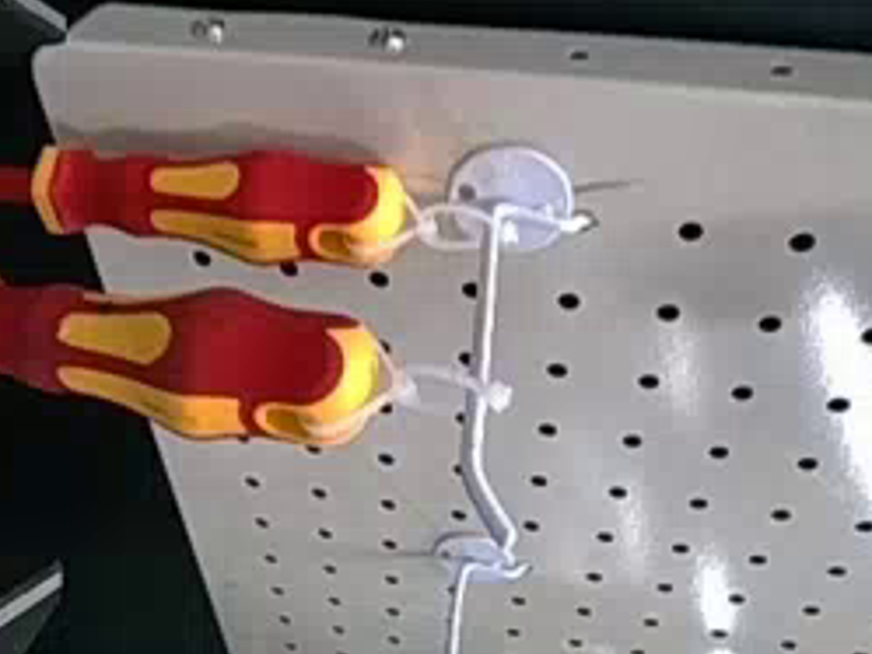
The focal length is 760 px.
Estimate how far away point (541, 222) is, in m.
0.21
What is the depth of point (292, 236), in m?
0.19
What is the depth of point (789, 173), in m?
0.19
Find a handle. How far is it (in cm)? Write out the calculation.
Pixel: (278, 208)
Edges: (32, 197), (403, 211)
Size in the image = √((403 − 32)² + (211 − 197)²) = 371 px
Physical size ≈ 10.1 cm
Distance = focal length × physical size / size in the image = 760 × 10.1 / 371 = 20.7 cm
